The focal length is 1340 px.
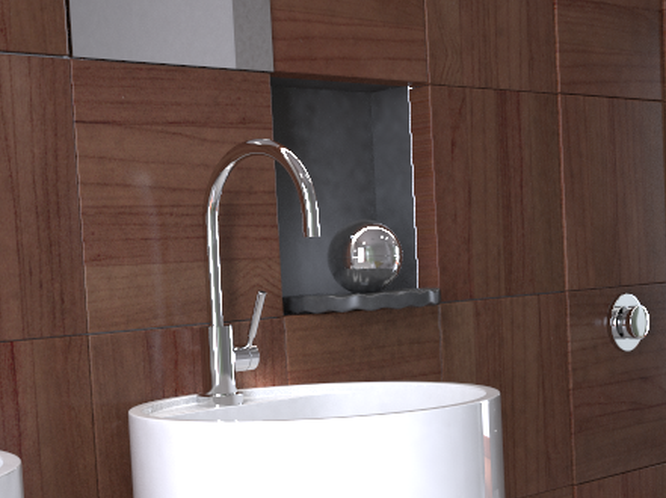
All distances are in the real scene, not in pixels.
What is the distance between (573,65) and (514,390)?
54 centimetres

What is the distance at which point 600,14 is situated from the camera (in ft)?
7.58

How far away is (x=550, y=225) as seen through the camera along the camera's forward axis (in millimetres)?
2196

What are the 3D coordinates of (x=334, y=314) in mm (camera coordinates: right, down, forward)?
(2, 90, 1831)

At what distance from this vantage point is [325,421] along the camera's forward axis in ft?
4.25

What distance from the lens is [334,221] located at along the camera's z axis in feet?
6.59

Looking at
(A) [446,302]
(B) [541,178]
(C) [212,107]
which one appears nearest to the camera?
(C) [212,107]

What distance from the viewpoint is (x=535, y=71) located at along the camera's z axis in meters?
2.18

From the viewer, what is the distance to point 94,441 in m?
1.54

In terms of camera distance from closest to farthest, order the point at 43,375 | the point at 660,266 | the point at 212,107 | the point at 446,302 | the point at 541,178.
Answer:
the point at 43,375, the point at 212,107, the point at 446,302, the point at 541,178, the point at 660,266

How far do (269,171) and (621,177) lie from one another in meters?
0.81

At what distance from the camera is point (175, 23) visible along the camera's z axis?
5.41 feet

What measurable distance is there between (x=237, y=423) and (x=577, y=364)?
3.42 ft

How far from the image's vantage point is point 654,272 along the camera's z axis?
2.40m

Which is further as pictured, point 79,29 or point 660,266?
point 660,266

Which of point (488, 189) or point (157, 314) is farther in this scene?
point (488, 189)

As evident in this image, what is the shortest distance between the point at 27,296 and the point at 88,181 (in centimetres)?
16

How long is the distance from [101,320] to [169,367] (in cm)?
12

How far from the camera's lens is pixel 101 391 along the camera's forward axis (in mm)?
1544

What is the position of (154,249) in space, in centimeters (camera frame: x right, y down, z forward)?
(-22, 0, 161)

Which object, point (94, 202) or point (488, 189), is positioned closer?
point (94, 202)

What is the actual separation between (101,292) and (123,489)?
0.78ft

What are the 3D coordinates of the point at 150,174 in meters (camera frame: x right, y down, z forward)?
(-0.22, -0.09, 1.61)
